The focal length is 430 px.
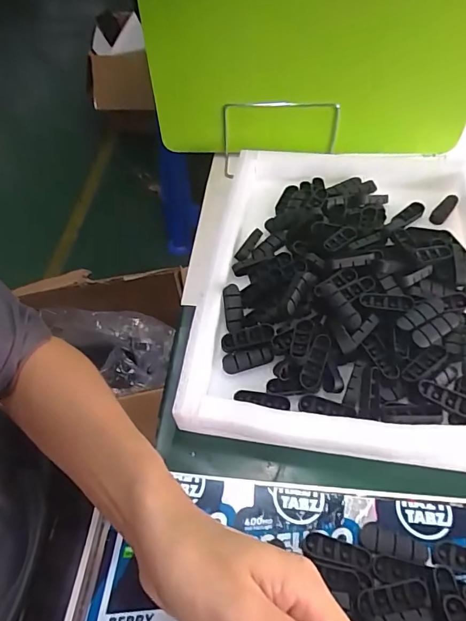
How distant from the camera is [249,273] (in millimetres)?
442

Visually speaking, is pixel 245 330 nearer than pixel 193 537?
No

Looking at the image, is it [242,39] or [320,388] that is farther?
[242,39]

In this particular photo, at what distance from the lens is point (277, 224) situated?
483 mm

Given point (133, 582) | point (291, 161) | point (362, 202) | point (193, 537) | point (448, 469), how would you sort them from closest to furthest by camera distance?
point (193, 537), point (133, 582), point (448, 469), point (362, 202), point (291, 161)

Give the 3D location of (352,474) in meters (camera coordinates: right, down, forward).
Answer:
(0.100, 0.137, 0.356)

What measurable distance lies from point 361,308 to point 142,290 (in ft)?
2.683

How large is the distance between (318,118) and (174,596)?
0.543m

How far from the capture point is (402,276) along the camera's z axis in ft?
1.336

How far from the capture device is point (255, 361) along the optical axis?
1.299 feet

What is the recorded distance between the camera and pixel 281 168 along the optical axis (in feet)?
1.768

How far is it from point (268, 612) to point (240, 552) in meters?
0.028

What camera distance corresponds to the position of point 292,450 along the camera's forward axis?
37.1 centimetres

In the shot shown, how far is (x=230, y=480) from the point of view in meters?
0.354

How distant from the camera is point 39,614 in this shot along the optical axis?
35.0 cm

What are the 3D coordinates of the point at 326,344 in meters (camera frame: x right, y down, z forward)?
(0.080, 0.029, 0.368)

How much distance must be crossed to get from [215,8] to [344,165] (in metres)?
0.228

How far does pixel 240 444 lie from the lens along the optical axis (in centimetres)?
37.6

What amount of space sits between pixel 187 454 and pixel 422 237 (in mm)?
325

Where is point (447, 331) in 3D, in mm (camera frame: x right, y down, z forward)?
(189, 19, 375)

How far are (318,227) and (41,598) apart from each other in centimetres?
42.5

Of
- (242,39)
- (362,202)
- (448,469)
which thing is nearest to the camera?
(448,469)
